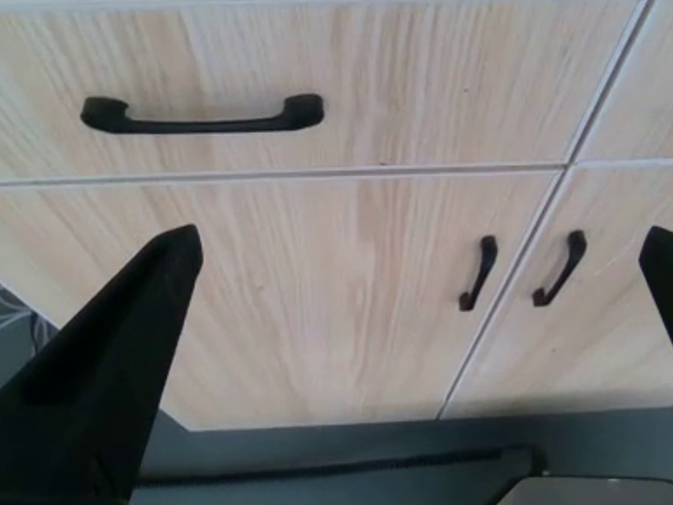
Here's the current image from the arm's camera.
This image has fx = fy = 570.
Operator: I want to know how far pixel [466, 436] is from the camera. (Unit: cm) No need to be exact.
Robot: around 102 cm
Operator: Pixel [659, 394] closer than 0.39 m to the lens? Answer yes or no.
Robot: no
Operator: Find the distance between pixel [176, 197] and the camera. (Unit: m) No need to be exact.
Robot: around 0.40 m
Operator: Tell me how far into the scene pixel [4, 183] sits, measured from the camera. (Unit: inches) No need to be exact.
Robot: around 15 in
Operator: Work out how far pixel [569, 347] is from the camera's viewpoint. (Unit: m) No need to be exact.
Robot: around 0.69 m
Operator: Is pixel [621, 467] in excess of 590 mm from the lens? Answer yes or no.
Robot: yes
